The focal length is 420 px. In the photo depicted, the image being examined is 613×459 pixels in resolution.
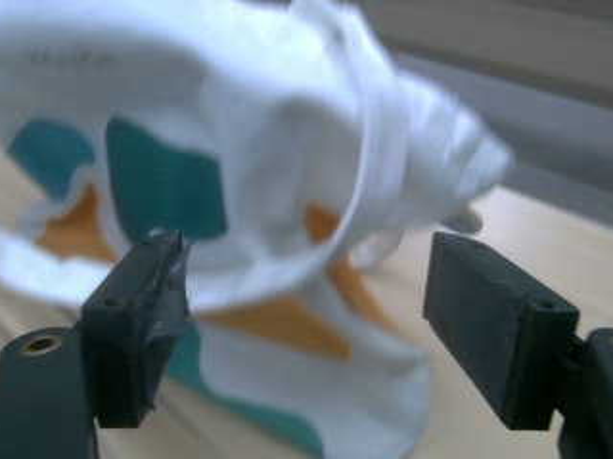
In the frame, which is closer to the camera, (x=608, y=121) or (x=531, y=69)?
(x=531, y=69)

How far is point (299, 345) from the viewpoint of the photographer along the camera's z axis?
26.3cm

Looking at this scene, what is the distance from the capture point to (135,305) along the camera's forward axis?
67 mm

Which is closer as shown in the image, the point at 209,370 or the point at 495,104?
the point at 209,370

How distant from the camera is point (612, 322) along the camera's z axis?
360 millimetres

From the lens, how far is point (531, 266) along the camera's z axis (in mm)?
399

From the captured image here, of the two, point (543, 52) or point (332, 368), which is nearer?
point (332, 368)

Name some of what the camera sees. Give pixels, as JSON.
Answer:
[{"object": "bag", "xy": [179, 106]}]

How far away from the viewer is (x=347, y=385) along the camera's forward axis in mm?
264

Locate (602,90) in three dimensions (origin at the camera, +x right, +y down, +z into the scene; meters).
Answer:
(0.855, -0.404, 1.290)

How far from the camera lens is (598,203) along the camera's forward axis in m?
1.461

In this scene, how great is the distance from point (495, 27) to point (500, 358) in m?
1.472

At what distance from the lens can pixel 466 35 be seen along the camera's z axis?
134.8cm

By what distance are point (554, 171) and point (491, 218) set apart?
1.355 m

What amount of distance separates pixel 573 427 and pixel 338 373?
203mm

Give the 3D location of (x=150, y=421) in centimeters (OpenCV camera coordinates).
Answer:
(-10.4, 12.8, 26.7)

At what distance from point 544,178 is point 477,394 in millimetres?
1468

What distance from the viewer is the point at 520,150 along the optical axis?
1668 mm
